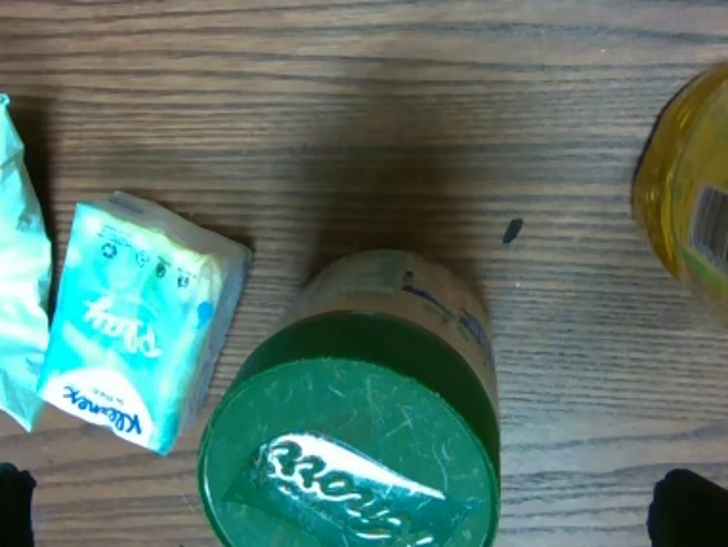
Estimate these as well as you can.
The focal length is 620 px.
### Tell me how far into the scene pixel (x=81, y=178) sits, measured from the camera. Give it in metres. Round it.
Maybe 0.21 m.

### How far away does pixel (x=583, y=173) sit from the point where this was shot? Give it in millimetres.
The depth is 185 mm.

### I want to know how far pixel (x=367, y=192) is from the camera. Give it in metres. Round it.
About 0.20 m from the camera.

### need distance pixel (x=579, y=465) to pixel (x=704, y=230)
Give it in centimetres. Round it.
They're about 11 cm apart.

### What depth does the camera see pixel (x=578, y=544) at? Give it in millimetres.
Pixel (x=578, y=544) sits about 222 mm away.

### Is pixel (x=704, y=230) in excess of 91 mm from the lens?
Yes

